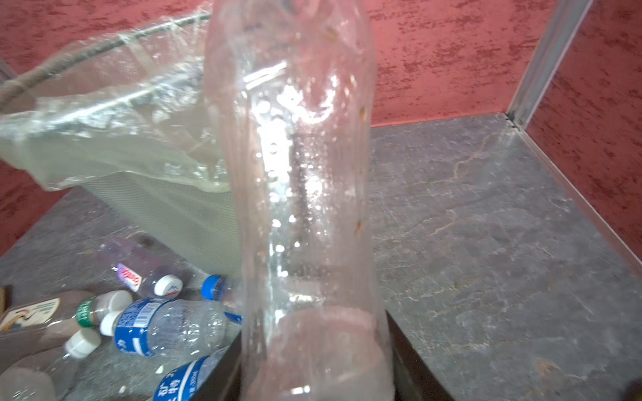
Input: please estimate depth for the bin at column 166, row 214
A) 1.2 inches
B) 2.3 inches
C) 9.1 inches
D) 4.6 inches
Output: C
Input: Need depth of the spot at column 152, row 204 from the camera.
A) 4.7 inches
B) 15.3 inches
C) 8.4 inches
Output: C
Input: Which of the spot at column 82, row 344 and the spot at column 203, row 138 is at the greater distance from the camera?
A) the spot at column 82, row 344
B) the spot at column 203, row 138
Output: A
Input: I need to know which of the spot at column 129, row 15 and the spot at column 224, row 295 is farther from the camera.
A) the spot at column 129, row 15
B) the spot at column 224, row 295
Output: A
Input: How much more remote from the camera is the spot at column 561, row 235 than the spot at column 255, row 353?
A) 16.7 inches
B) 6.0 inches
C) 10.0 inches
D) 3.6 inches
Output: C
Input: Judging from the image, how far is the bin at column 166, row 214 from the spot at column 255, row 353?
A) 23.6 inches
B) 39.0 inches
C) 8.6 inches
D) 14.3 inches
Output: C
